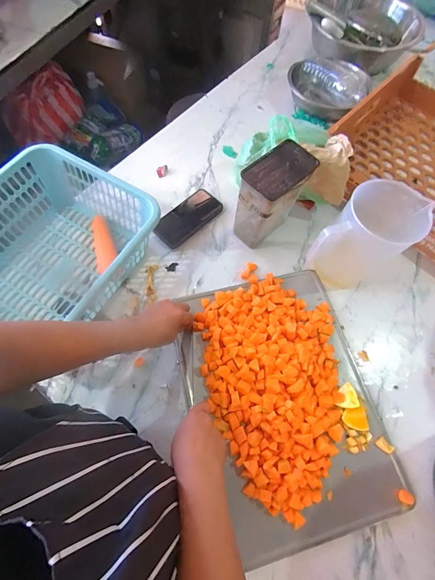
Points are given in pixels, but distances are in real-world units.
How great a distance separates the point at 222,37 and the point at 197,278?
5.196 feet

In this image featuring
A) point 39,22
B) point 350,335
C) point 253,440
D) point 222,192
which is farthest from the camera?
point 39,22

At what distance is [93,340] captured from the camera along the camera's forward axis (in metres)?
0.394

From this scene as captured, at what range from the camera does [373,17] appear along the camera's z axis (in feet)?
3.119

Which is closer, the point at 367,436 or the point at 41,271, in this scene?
the point at 367,436

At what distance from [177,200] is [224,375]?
445 millimetres

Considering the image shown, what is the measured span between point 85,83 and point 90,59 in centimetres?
11.2

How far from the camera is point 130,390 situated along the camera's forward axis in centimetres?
52.4

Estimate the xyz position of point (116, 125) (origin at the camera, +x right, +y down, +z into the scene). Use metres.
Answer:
(-0.484, -0.786, 1.369)

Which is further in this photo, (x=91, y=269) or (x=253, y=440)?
(x=91, y=269)

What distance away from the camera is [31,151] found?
0.565 metres

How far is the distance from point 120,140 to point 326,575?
167.6cm

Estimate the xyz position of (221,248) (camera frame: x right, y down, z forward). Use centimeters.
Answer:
(0.9, -9.4, 64.9)

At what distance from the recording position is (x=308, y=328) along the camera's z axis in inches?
22.05

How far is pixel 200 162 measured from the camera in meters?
0.740

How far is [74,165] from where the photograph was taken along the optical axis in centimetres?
58.5

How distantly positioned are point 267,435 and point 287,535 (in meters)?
0.144

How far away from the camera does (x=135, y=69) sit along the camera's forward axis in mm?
1525

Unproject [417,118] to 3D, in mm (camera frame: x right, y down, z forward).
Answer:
(578, -497, 831)

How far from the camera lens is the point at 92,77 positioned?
1.421 meters

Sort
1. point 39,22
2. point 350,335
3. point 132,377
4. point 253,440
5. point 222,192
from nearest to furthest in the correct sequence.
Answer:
point 253,440, point 132,377, point 350,335, point 222,192, point 39,22

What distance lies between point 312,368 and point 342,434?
118mm

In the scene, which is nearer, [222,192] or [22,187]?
[22,187]
